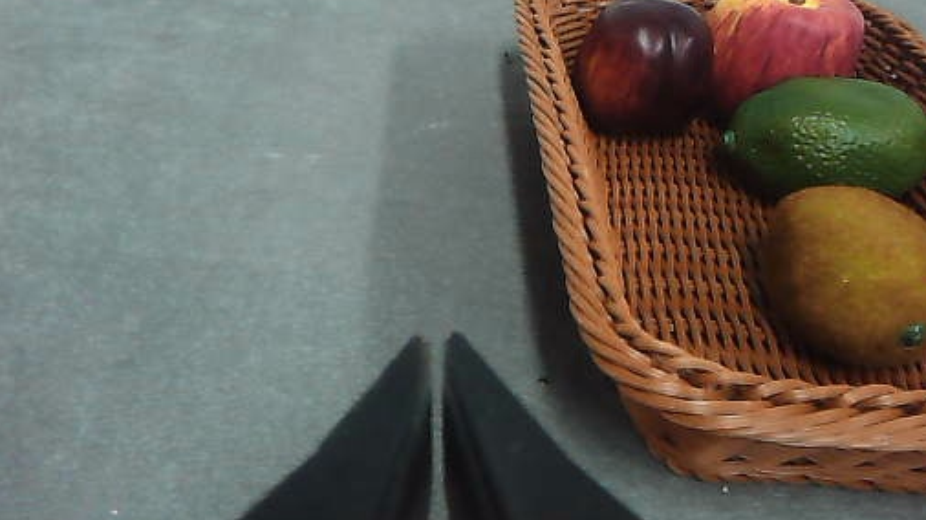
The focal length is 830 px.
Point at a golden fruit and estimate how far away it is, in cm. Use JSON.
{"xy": [862, 275], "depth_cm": 25.5}
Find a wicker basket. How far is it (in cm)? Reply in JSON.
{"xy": [645, 271], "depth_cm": 31.1}
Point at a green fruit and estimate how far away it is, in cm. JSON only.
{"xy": [828, 134], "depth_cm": 32.7}
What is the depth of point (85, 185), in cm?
33.7
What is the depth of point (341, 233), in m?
0.327
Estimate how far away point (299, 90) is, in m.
0.420
